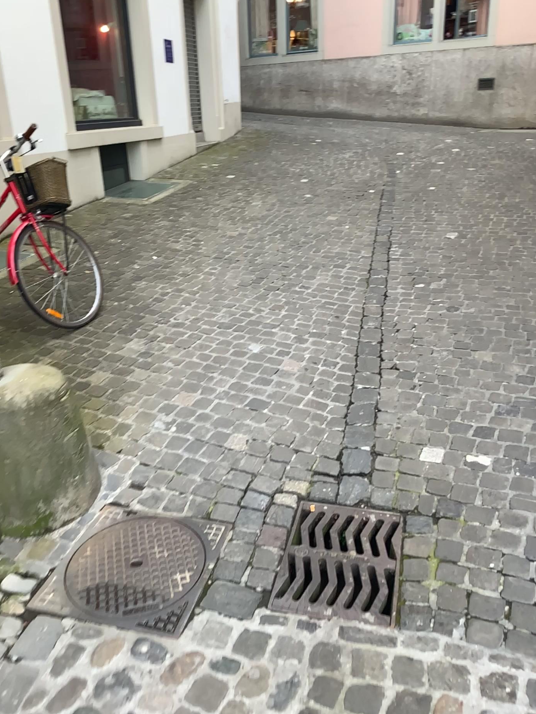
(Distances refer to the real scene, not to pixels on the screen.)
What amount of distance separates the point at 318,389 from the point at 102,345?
1269 mm

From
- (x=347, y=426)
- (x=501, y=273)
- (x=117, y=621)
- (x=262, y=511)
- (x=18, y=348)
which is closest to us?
(x=117, y=621)

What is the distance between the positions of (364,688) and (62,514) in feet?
4.09

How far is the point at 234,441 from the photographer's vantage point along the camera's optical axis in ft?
8.90

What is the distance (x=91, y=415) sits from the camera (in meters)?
2.51

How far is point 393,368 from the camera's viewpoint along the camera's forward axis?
3246 mm

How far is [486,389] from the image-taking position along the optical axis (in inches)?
117

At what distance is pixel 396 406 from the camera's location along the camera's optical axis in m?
2.92

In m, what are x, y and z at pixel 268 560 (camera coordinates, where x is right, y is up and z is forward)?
(0.00, -0.69, 2.09)

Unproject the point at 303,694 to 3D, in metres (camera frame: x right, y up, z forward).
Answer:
(0.09, -0.89, 1.62)

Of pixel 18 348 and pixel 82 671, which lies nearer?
pixel 82 671

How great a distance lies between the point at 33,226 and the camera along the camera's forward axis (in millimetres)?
3551

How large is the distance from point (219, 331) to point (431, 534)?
1912 millimetres

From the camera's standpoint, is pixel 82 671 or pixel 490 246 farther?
pixel 490 246

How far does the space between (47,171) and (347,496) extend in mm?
2531

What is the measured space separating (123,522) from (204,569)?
0.40 meters

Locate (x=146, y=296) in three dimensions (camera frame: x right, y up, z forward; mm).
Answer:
(-820, 412, 4162)

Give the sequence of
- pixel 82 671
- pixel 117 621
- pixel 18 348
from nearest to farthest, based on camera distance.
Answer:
1. pixel 82 671
2. pixel 117 621
3. pixel 18 348

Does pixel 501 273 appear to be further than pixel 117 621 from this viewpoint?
Yes

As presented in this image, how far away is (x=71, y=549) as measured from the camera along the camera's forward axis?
2.16 meters

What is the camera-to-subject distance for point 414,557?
206cm

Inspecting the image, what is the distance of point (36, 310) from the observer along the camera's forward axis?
12.6 feet

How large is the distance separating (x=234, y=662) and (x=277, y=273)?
10.5 ft
